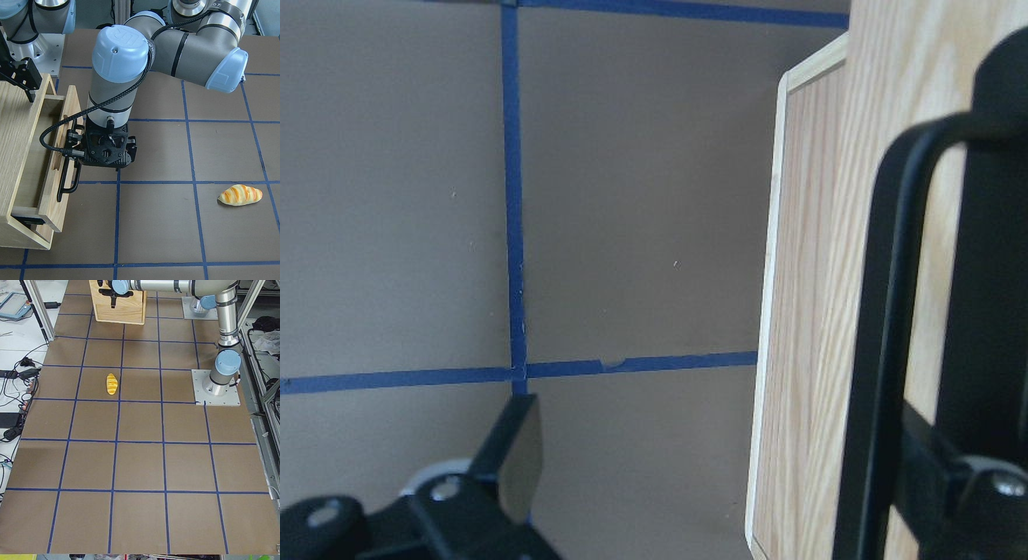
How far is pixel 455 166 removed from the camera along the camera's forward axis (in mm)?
340

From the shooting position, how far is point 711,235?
0.38 m

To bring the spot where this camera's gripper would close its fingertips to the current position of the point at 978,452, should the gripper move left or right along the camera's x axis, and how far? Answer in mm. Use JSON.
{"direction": "right", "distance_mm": 69}

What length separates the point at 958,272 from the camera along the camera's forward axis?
0.487ft

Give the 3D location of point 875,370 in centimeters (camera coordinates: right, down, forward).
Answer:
(4.7, 2.1, 12.2)

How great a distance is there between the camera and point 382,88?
32.8 centimetres

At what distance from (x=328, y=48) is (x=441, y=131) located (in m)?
0.08

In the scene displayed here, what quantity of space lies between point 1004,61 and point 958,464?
108 millimetres

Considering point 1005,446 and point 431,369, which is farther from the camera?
point 431,369

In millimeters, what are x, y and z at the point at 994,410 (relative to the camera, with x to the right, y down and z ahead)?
(83, 34, 137)

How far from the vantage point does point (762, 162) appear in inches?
14.79

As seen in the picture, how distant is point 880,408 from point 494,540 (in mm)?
84

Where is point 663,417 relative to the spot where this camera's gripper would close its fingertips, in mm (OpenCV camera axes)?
(-11, 59, 224)

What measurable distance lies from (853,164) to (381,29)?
28.3 centimetres

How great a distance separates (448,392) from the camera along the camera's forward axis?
1.161 feet

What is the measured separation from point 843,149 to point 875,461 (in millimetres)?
196

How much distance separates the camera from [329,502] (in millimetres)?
96

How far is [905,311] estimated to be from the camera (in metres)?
0.12

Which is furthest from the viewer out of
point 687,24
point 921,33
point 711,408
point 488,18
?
point 711,408

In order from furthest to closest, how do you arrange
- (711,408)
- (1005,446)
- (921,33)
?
1. (711,408)
2. (921,33)
3. (1005,446)

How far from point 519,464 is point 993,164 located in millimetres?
137

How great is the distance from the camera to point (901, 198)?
0.12 metres

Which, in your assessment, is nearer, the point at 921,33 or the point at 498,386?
the point at 921,33

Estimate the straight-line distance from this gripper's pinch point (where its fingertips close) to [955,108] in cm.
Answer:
14.6

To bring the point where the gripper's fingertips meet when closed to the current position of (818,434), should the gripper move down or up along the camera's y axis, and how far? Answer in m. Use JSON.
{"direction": "down", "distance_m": 0.045}

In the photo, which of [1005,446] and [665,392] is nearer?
[1005,446]

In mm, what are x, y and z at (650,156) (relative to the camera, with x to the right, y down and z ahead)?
(-8, -80, 361)
